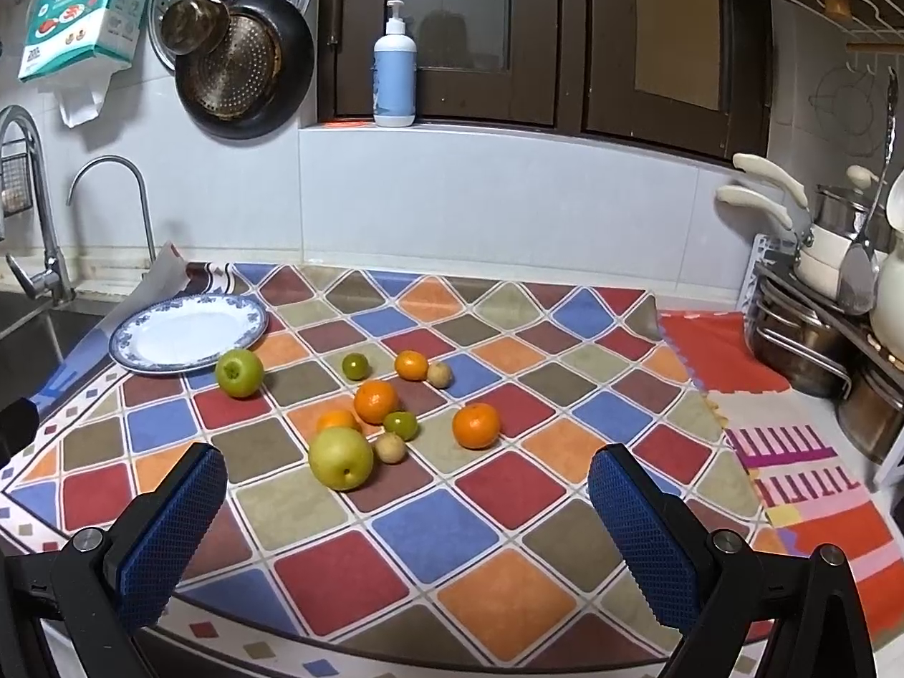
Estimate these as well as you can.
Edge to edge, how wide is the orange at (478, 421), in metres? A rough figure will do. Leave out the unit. 0.04
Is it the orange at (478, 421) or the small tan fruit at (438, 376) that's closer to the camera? orange
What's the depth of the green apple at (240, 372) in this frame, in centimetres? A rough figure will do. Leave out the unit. 40
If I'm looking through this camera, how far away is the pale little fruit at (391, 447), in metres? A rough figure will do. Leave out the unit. 0.34
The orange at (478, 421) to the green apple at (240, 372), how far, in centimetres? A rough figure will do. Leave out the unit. 23
